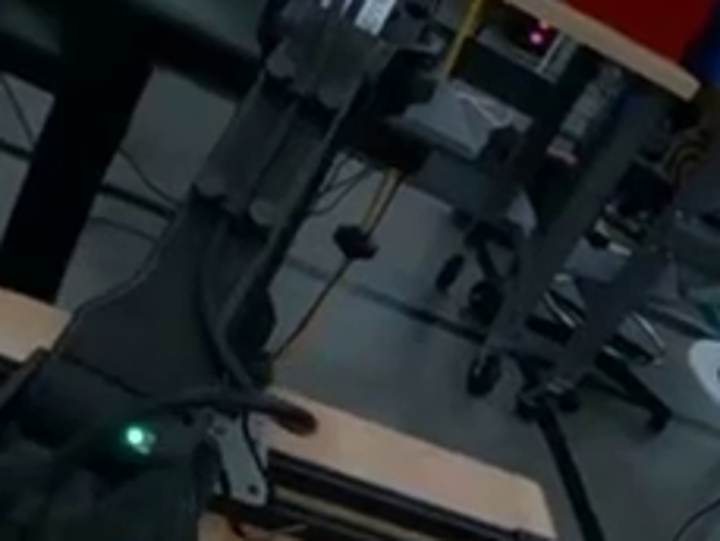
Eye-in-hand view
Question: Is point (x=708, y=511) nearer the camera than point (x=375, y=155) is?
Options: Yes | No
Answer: No

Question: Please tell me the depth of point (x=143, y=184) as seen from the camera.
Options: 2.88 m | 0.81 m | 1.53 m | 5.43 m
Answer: 2.88 m

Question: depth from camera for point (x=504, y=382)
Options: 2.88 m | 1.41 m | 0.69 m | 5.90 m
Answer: 2.88 m

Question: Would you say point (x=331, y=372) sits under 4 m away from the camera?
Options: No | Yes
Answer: Yes

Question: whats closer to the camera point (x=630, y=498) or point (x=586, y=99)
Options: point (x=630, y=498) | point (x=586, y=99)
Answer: point (x=630, y=498)

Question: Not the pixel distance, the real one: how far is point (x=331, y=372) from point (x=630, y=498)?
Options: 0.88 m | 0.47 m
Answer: 0.88 m

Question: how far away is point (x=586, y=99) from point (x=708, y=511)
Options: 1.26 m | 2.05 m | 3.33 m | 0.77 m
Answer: 1.26 m

